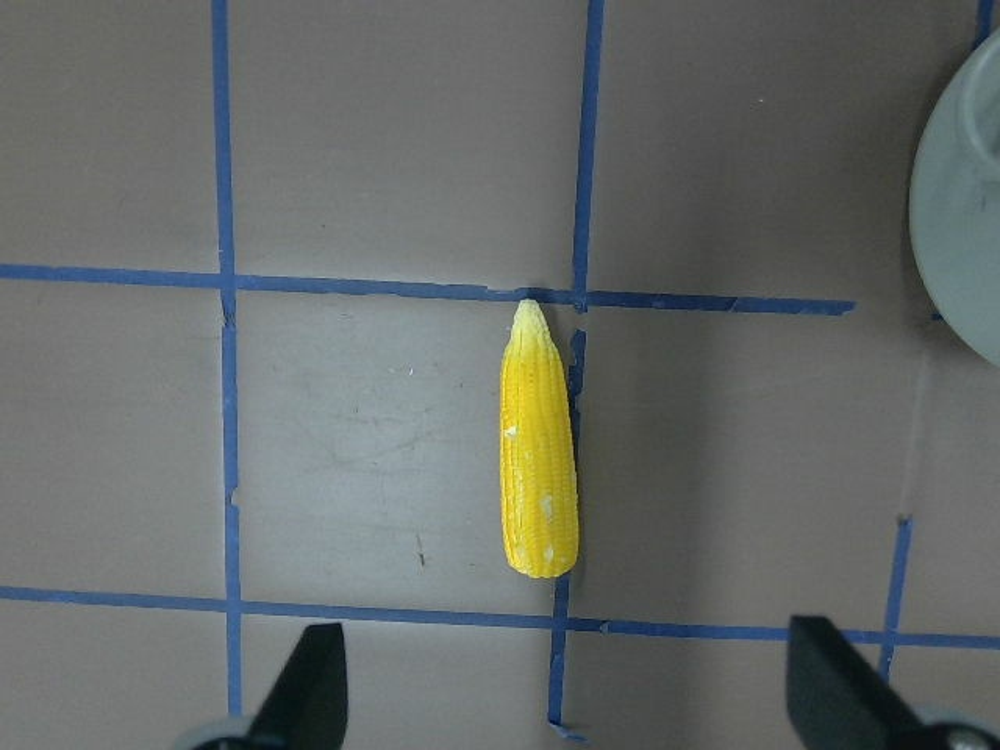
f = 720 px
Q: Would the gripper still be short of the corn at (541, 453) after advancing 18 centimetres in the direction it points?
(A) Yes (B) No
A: A
